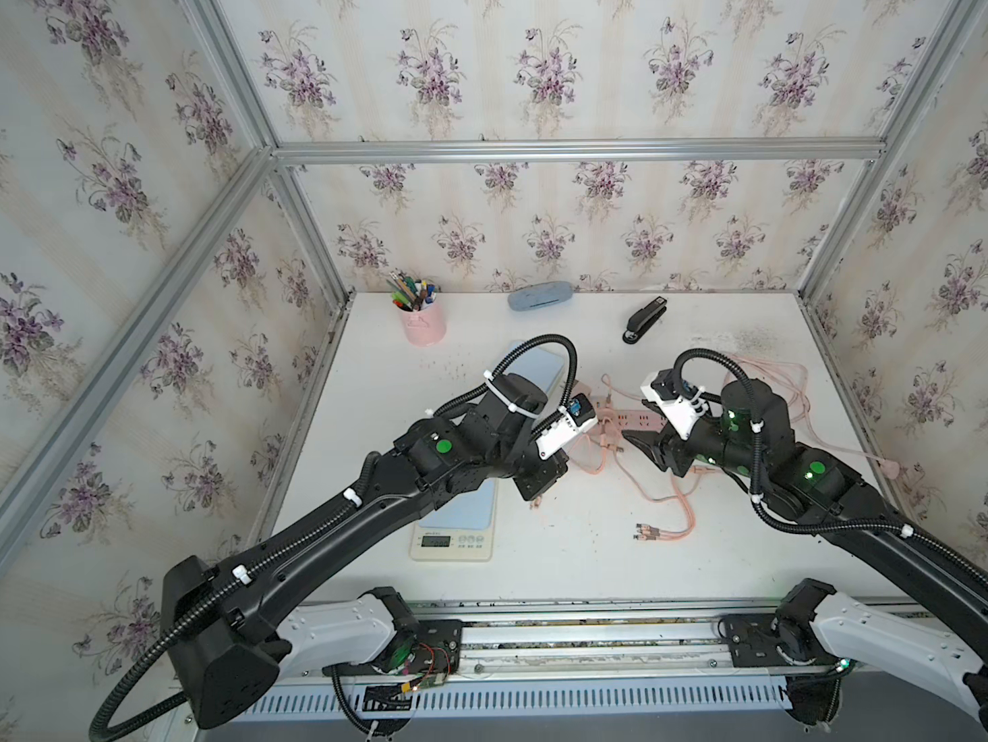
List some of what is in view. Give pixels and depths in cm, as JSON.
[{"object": "black stapler", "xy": [640, 322], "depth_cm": 110.4}, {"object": "blue glasses case", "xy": [540, 294], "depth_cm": 118.1}, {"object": "pink pen holder cup", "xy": [427, 327], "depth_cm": 105.5}, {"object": "coloured pens bunch", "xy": [412, 296], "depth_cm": 107.5}]
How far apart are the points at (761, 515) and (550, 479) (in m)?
0.25
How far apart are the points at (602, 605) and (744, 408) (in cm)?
45.8
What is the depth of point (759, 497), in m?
0.54
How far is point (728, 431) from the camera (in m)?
0.58
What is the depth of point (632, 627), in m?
0.77
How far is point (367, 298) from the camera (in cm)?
121.9
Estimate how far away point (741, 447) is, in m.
0.57
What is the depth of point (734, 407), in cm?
55.4
